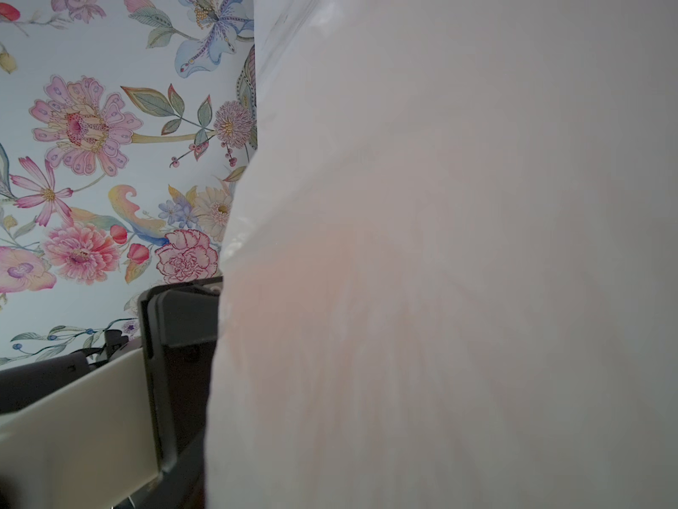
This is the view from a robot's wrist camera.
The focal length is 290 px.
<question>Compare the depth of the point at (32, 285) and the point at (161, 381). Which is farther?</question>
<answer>the point at (32, 285)</answer>
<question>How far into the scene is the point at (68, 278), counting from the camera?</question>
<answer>Maybe 0.530 meters.</answer>
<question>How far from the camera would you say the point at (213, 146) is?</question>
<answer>0.602 meters or so.</answer>
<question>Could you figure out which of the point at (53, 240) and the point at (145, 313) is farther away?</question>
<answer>Farther: the point at (53, 240)</answer>
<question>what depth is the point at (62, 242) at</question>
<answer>Approximately 0.503 meters.</answer>
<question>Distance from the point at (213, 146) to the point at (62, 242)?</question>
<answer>Looks like 0.323 meters.</answer>
